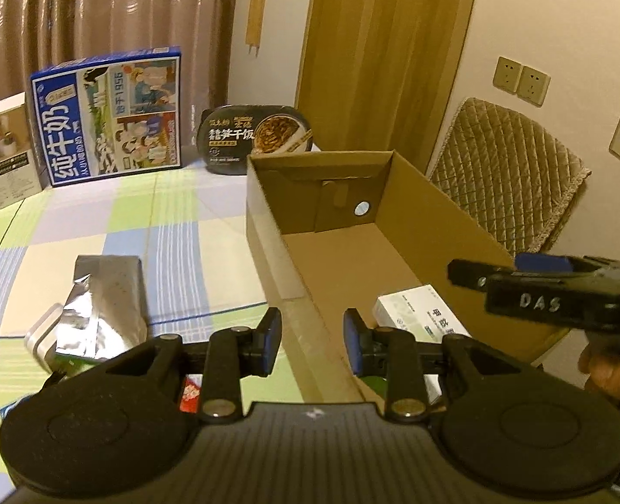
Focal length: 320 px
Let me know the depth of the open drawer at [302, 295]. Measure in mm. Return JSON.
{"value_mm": null}
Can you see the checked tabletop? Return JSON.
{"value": true}
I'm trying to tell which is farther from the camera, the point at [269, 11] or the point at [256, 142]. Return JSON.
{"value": "point at [269, 11]"}
